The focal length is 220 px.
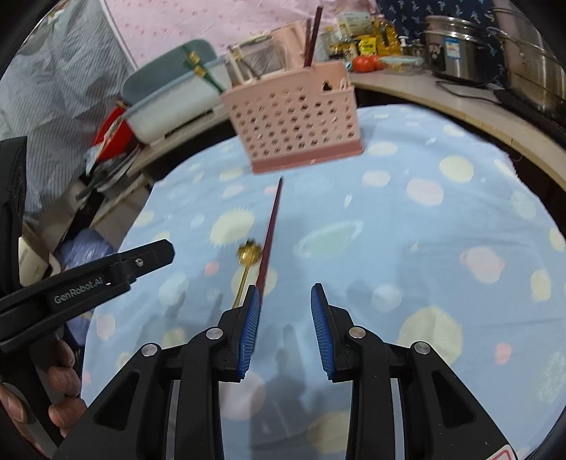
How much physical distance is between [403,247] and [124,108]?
89.6 cm

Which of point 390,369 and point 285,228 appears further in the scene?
point 285,228

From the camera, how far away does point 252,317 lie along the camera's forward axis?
0.320 feet

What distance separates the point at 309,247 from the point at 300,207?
0.063 m

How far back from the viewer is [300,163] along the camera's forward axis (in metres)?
0.326

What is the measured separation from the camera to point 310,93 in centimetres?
24.3

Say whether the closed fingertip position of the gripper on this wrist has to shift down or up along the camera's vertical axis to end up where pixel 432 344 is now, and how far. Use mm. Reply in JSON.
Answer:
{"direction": "down", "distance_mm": 40}

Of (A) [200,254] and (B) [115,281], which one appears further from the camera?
(A) [200,254]

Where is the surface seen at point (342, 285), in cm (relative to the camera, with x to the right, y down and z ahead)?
(4.9, 3.9, 17.7)

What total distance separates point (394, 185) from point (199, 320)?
0.868 ft

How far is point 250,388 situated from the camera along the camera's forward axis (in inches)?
5.45

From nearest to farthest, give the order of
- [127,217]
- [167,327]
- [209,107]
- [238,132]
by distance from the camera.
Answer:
1. [167,327]
2. [238,132]
3. [209,107]
4. [127,217]

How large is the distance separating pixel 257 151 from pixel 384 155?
19.4cm

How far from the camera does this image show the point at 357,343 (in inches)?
2.76

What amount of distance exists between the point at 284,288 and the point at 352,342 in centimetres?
12.3

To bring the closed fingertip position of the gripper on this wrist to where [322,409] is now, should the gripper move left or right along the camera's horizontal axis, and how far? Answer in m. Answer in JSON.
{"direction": "right", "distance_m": 0.024}

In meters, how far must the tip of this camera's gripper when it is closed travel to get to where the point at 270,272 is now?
0.081

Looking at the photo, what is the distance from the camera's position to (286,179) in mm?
311

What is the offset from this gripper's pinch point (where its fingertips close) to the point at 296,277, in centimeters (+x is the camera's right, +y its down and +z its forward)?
(1.0, -0.1, 6.7)

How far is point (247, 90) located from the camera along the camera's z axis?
24.6cm

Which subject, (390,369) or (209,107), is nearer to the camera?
(390,369)

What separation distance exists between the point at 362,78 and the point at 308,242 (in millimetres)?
710

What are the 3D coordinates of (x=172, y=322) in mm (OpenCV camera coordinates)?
(-120, 90, 200)

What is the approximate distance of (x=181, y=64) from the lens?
59.6 centimetres

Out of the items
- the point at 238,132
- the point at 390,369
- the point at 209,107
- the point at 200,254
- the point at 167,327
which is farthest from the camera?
the point at 209,107

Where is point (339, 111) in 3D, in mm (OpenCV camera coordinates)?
(76, -176, 263)

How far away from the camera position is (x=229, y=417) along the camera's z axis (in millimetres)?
124
